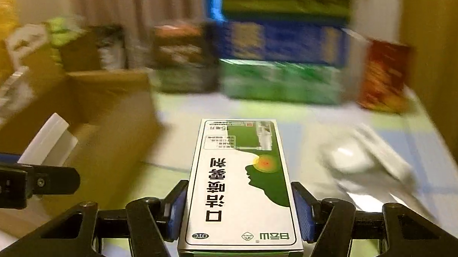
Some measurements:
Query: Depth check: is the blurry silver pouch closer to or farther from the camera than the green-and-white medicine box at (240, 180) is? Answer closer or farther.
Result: Farther
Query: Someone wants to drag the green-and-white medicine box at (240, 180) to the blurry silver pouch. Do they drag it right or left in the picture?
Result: Right
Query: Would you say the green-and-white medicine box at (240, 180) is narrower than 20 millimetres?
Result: No
